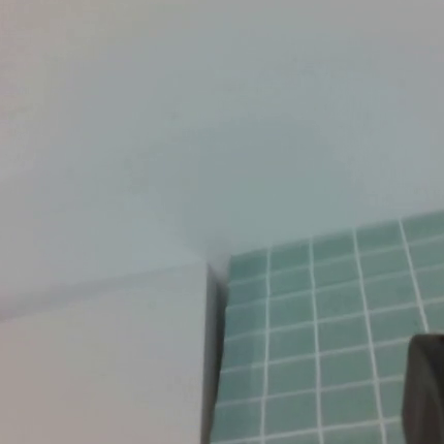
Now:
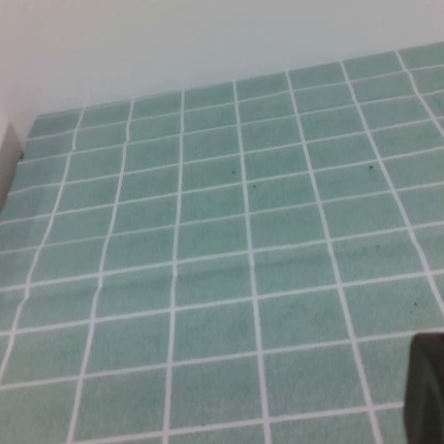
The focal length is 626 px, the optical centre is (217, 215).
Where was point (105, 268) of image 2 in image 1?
[323, 424]
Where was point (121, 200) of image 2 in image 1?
[321, 350]
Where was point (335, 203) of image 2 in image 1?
out of view
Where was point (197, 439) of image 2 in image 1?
out of view
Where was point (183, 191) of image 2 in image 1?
[374, 343]
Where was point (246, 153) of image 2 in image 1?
[424, 301]
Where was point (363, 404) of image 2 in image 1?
out of view
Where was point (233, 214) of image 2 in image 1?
hidden
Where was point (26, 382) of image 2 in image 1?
out of view
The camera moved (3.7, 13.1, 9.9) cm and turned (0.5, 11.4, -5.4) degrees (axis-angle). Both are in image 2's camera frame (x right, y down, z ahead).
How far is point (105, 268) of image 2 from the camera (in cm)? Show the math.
Same point in image 1: (323, 424)
Lens distortion: small
Without the rotation = (323, 424) rotated by (-0.5, -11.4, 5.4) degrees = (178, 431)
Parallax in y = 431 − 268 = 163 px
Pixels from centre = 431 − 215 = 216 px
Depth = (focal length × move down − pixels from centre × move ahead) ÷ parallax = (626 × 13.1 − 216 × 9.9) ÷ 163 = (8200.6 − 2138.4) ÷ 163 = 6062.2 ÷ 163 = 37.2 cm
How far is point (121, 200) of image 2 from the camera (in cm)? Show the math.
Same point in image 1: (321, 350)
Lens distortion: small
Without the rotation = (321, 350) rotated by (-0.5, -11.4, 5.4) degrees = (182, 357)
Parallax in y = 357 − 200 = 157 px
Pixels from centre = 357 − 215 = 142 px
Depth = (focal length × move down − pixels from centre × move ahead) ÷ parallax = (626 × 13.1 − 142 × 9.9) ÷ 157 = (8200.6 − 1405.8) ÷ 157 = 6794.8 ÷ 157 = 43.3 cm
